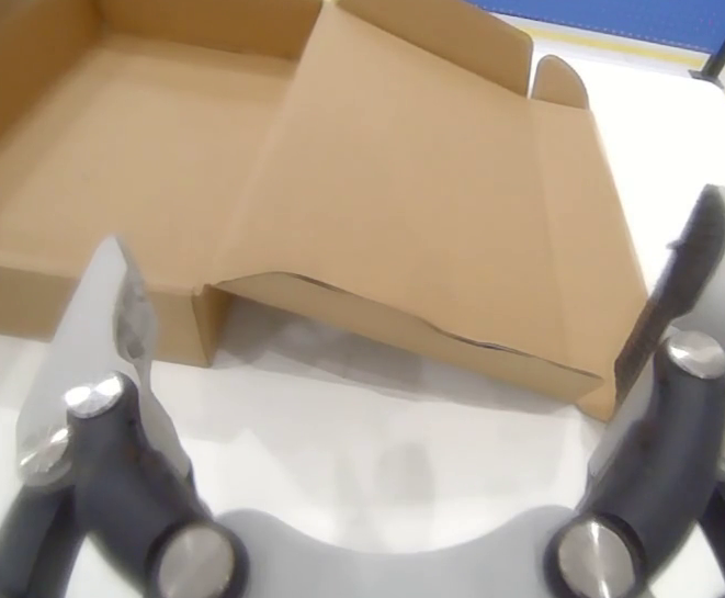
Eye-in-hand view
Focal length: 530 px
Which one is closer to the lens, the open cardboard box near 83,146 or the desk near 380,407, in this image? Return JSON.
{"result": "desk"}

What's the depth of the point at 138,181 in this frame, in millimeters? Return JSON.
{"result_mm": 372}

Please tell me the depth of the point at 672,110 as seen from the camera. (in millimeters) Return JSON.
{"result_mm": 499}

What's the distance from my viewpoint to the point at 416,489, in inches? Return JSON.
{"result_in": 10.7}

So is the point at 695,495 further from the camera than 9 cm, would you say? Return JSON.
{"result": false}

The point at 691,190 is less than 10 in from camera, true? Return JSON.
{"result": false}

